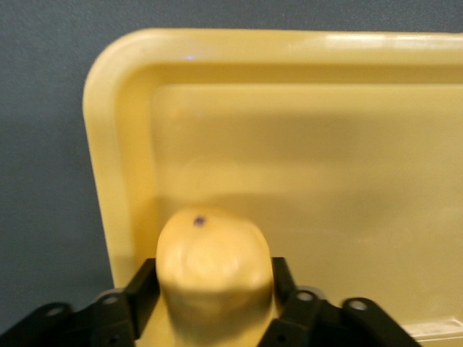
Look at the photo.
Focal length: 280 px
1. Quick one: is the tray seen at (323, 136) leftward of the tool tip?
1. Yes
2. No
2. No
2. vertical distance from gripper axis to the tray seen at (323, 136) (tool frame)?
1. 85 mm down
2. 85 mm up
2. 85 mm up
3. Project the fingertip-to-tray seen at (323, 136) vector onto the approach axis: how long is it?
13 mm
